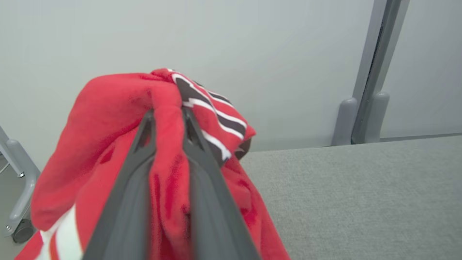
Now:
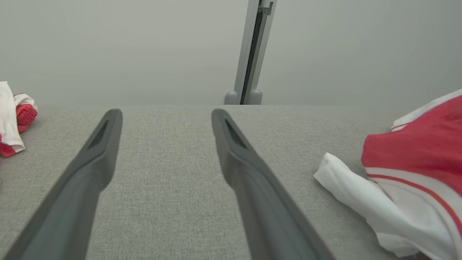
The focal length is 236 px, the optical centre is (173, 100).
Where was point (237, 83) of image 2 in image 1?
[357, 87]
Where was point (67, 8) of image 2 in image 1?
[151, 35]
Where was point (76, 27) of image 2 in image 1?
[162, 53]
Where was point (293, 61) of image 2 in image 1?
[435, 52]
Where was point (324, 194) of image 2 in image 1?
out of view
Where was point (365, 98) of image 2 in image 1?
out of view
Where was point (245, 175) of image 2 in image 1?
on the gripper
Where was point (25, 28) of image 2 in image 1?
[110, 62]
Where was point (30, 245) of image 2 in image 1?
on the gripper
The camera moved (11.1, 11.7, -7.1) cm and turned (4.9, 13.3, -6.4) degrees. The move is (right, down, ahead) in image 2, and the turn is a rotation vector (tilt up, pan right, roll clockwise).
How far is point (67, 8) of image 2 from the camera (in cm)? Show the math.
Match in image 1: (151, 35)
Lens distortion: small
With the camera's turn undone = (151, 35) rotated by (-4.9, -13.3, 6.4) degrees = (101, 49)
Disparity in y = 49 - 8 = 41 px
Pixels from centre = 49 - 100 = -51 px
Depth = (focal length * move down - pixels from centre * move ahead) / disparity = (236 * 11.7 - (-51) * (-7.1)) / 41 = (2761.2 - 362.1) / 41 = 2399.1 / 41 = 58.5 cm
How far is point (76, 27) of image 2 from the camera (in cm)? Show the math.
Match in image 1: (162, 53)
Lens distortion: small
With the camera's turn undone = (162, 53) rotated by (-4.9, -13.3, 6.4) degrees = (111, 68)
Disparity in y = 68 - 27 = 41 px
Pixels from centre = 68 - 100 = -32 px
Depth = (focal length * move down - pixels from centre * move ahead) / disparity = (236 * 11.7 - (-32) * (-7.1)) / 41 = (2761.2 - 227.2) / 41 = 2534 / 41 = 61.8 cm
